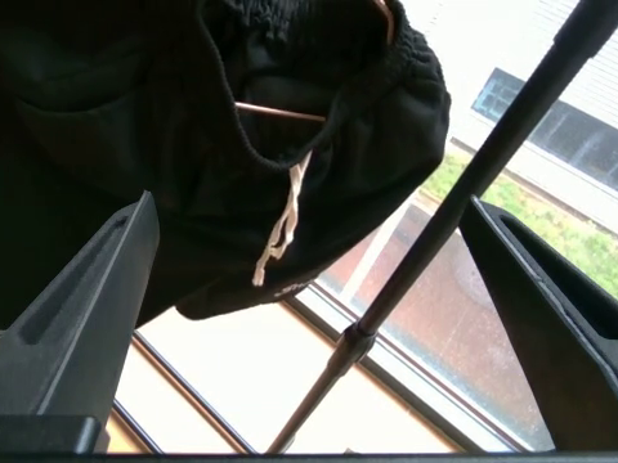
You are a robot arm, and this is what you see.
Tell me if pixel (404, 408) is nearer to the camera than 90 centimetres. nope
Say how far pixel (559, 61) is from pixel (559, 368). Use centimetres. Roughly 19.6 centimetres in a straight line.
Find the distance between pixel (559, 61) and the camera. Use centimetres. Its depth is about 23.4 centimetres.
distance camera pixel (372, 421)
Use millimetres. About 1163 millimetres.
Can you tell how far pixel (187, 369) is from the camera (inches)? It's about 44.2 inches away.
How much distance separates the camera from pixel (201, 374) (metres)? Its depth is about 1.123 metres.
